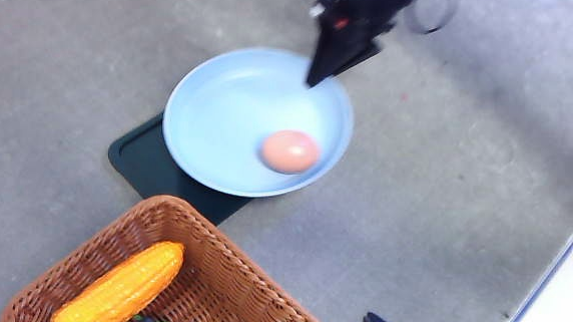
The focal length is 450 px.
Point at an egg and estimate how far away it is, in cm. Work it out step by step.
Position in the image: (289, 151)
Edge pixels: (261, 151), (319, 151)
Size in the image = 319 − 261 = 58 px
Real size ≈ 6.7 cm
Depth = focal length × real size ÷ size in the image = 450 × 6.7 ÷ 58 = 52.0 cm
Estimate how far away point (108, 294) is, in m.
0.403
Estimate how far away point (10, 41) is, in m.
0.647
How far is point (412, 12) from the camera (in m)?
0.696
